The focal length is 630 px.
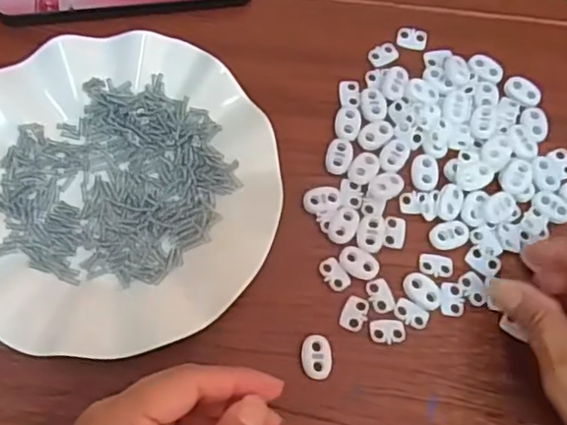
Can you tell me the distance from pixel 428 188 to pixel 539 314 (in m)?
0.095

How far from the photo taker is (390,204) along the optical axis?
376mm

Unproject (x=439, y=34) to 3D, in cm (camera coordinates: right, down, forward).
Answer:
(9.9, -11.5, 41.6)

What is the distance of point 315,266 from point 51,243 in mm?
147

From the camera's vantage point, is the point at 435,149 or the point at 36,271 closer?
the point at 36,271

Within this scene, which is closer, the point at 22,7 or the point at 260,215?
the point at 260,215

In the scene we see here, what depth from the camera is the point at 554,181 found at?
1.272ft

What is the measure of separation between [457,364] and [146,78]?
0.787 feet

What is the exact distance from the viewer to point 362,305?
0.352 metres

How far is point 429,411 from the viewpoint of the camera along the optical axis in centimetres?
34.3

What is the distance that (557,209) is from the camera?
382 mm

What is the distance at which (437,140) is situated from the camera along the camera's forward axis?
0.387 meters

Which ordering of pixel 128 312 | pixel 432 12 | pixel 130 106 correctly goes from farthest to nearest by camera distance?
pixel 432 12, pixel 130 106, pixel 128 312

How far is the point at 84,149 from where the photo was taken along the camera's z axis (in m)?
0.360

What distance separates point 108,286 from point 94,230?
3.3 centimetres

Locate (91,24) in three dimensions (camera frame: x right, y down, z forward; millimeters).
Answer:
(-122, -119, 386)

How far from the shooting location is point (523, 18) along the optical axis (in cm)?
43.0

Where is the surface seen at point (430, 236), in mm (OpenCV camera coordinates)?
(83, 14, 370)

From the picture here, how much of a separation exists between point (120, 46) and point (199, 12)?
6.3cm

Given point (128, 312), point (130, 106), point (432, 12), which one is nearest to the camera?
point (128, 312)

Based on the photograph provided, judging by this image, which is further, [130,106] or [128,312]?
[130,106]

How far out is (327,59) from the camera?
0.407 metres

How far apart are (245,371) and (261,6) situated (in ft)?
0.807
